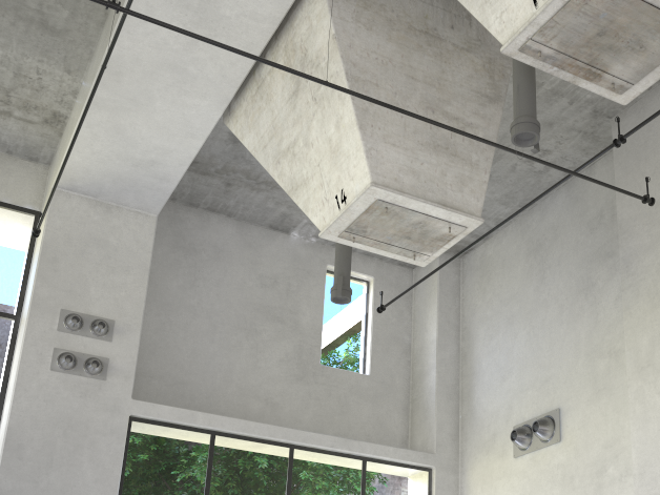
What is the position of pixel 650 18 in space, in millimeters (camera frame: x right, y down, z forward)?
(2192, -1562, 6402)

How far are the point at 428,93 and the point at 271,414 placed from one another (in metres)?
6.25

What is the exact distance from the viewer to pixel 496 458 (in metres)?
12.8

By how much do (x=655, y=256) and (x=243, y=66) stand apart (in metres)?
5.00

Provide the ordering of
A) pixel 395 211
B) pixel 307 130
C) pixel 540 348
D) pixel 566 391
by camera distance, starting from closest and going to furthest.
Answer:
pixel 395 211
pixel 307 130
pixel 566 391
pixel 540 348

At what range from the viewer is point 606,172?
40.4ft

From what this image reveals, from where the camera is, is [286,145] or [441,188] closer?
[441,188]

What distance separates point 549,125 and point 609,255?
6.06 ft

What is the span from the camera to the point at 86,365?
11846 millimetres

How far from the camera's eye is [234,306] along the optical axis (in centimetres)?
1406

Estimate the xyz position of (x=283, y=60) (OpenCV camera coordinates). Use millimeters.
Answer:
(-464, -1892, 9825)

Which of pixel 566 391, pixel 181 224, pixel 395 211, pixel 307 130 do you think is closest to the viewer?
pixel 395 211

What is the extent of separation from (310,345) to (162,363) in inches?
93.2

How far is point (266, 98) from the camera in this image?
10217 millimetres

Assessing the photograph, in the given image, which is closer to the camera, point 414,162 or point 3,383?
point 414,162

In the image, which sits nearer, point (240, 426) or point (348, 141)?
point (348, 141)

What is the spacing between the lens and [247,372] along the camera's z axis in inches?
539

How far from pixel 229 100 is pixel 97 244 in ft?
10.4

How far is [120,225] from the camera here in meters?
12.9

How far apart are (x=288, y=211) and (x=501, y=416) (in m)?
4.50

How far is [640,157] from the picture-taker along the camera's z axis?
434 inches

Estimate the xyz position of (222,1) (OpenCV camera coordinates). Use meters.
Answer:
(-1.02, -2.35, 9.41)

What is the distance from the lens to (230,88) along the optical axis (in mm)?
10587
